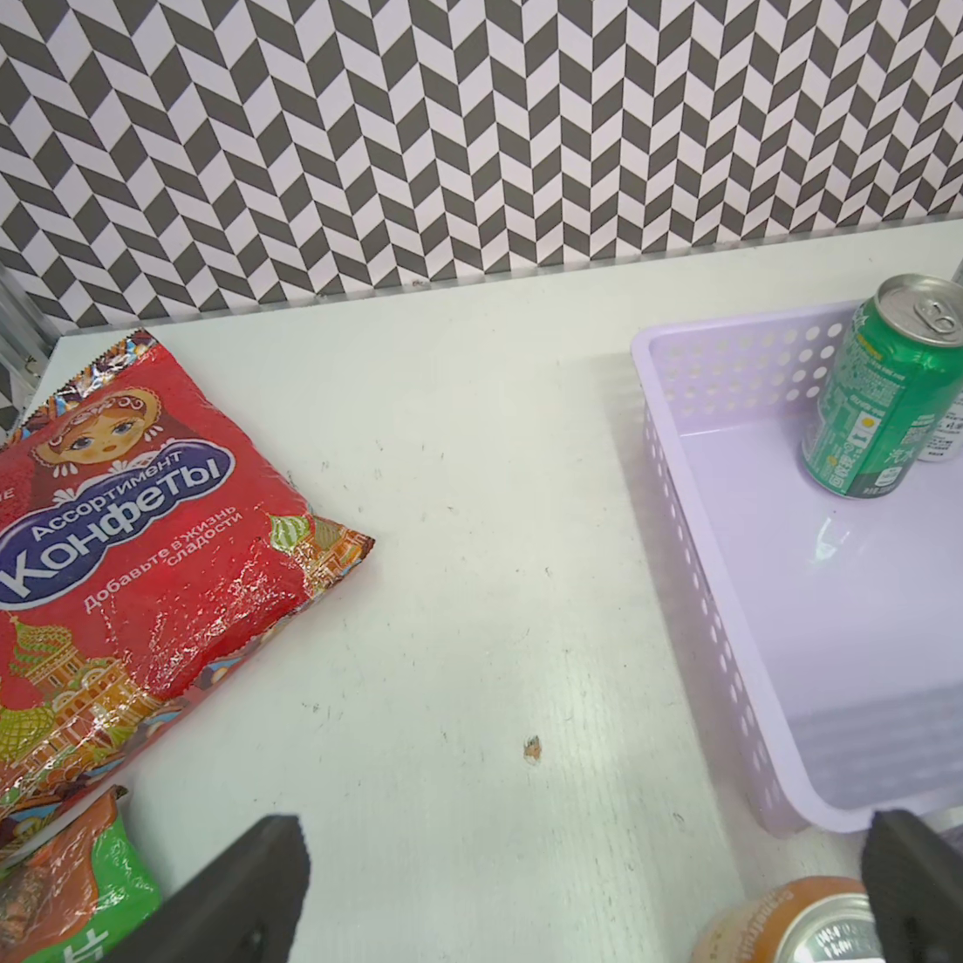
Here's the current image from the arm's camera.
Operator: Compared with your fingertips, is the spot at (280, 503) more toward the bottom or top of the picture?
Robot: The spot at (280, 503) is nearer the top of the picture than the fingertips.
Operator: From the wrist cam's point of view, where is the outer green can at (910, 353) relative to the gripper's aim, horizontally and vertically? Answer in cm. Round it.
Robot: Slide 17cm to the right and 2cm up.
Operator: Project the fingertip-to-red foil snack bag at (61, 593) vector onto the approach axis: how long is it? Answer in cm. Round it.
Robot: 19cm or so.
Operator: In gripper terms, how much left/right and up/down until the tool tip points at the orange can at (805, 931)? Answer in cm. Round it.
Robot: About 7cm to the right and 8cm down.
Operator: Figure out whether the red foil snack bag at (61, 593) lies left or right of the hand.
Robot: My answer: left.
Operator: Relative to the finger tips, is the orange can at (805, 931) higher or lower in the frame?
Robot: In the frame, the orange can at (805, 931) appears lower than the finger tips.
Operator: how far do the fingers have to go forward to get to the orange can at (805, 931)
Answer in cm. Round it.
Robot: About 3cm, forward only.
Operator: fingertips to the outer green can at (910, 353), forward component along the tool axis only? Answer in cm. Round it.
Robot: Still 23cm.
